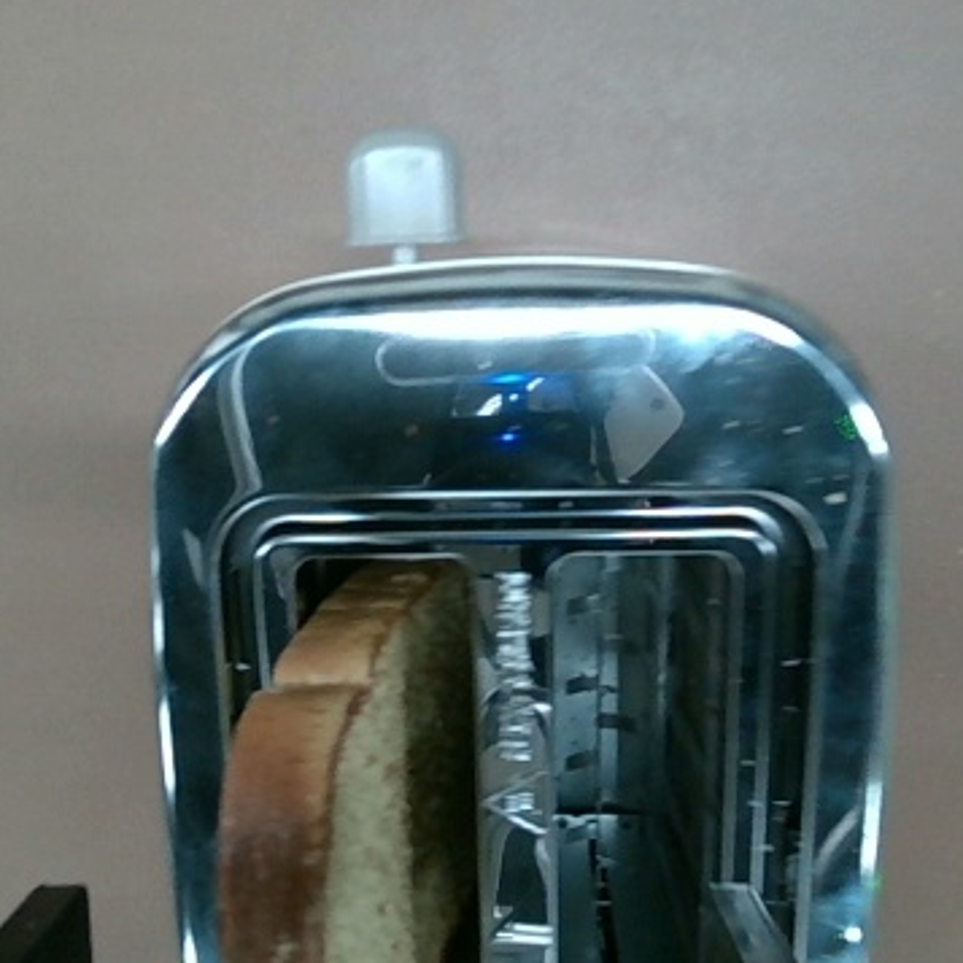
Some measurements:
If the camera were level and pointing due north, would the toaster at [637, 446] be toward the west or east?
east
If x-coordinates increased from the right edge toward the left edge, would the toaster at [637, 446] have a lower x-coordinate than the bread slice at [343, 867]?
yes
After mirroring the image left-to-right, which would appear higher, the bread slice at [343, 867] or the toaster at [637, 446]?
the toaster
